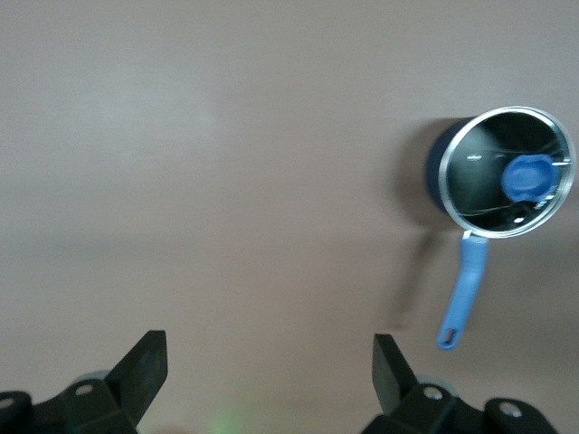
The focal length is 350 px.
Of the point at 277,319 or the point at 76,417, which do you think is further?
the point at 277,319

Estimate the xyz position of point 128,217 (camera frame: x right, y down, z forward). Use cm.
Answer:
(-26.3, -0.6, 56.0)

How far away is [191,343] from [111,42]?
0.490 metres

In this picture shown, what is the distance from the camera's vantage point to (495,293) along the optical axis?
0.580 m

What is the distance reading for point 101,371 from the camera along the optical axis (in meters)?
0.605

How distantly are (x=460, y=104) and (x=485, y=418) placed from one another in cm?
51.5

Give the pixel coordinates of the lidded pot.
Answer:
(502, 171)

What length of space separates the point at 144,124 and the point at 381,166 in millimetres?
366

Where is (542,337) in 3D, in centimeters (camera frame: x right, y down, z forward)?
(42.9, 20.1, 59.7)

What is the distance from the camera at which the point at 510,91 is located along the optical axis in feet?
1.678

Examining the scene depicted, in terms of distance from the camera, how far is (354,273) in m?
0.576

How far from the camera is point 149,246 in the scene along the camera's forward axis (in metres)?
0.570

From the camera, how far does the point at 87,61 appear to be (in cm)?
51.0

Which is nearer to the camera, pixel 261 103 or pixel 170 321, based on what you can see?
pixel 261 103

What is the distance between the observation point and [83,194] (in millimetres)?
553

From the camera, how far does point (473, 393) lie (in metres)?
0.621

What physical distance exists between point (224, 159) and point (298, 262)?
201 mm

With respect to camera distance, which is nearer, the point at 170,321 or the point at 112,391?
the point at 112,391
